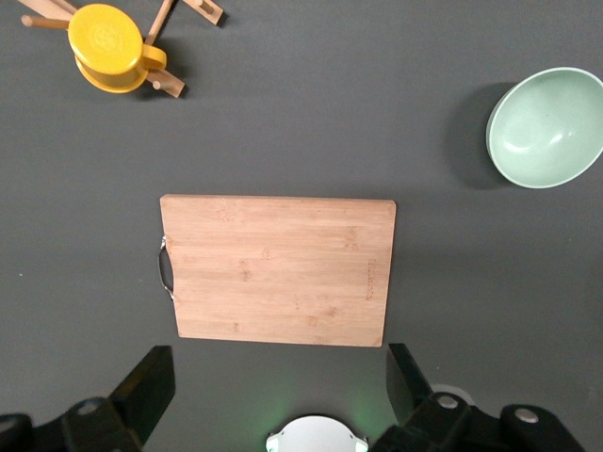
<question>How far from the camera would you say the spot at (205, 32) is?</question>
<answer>From the viewpoint of this photo, the spot at (205, 32) is 44.9 cm away.</answer>
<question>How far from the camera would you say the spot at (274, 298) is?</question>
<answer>From the viewpoint of this photo, the spot at (274, 298) is 55.9 cm away.</answer>
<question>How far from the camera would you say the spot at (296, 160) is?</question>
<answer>From the viewpoint of this photo, the spot at (296, 160) is 49.7 cm away.</answer>
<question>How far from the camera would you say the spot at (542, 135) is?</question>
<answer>From the viewpoint of this photo, the spot at (542, 135) is 45.5 cm away.</answer>
